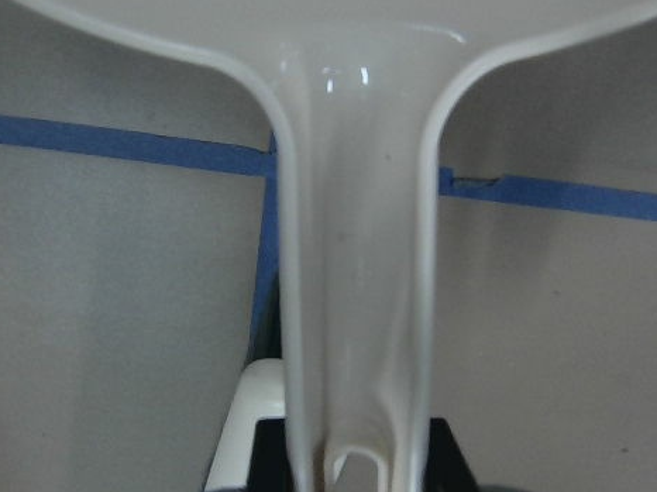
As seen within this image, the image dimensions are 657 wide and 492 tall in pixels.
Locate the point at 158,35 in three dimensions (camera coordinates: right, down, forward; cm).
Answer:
(-3.5, -4.4, 13.4)

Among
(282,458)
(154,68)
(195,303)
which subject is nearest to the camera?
(282,458)

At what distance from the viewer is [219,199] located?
0.213 meters

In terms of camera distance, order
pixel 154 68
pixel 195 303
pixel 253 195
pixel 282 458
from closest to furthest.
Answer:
pixel 282 458
pixel 154 68
pixel 253 195
pixel 195 303

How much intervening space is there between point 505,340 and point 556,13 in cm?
13.3

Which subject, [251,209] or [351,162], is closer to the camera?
[351,162]

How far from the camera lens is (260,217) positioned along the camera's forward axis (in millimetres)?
216

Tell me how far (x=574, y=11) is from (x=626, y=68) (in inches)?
2.36

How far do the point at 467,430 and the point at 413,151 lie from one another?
0.530 feet

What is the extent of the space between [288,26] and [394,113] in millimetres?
30

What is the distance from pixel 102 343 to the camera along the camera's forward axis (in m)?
0.244

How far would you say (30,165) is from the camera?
207 millimetres

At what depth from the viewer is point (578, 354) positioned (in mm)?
247

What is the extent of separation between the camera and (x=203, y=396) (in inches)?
10.14

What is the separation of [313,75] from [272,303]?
0.108 meters

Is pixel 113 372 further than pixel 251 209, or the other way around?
pixel 113 372

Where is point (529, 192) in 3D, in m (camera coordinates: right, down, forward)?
(0.064, -0.017, 0.212)

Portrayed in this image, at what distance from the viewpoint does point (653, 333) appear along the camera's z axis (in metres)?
0.241

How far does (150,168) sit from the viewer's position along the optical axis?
207 mm

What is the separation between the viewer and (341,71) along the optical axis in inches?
5.50

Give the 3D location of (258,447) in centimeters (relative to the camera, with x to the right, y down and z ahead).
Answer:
(-1.5, 4.4, 14.3)

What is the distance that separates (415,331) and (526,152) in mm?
71
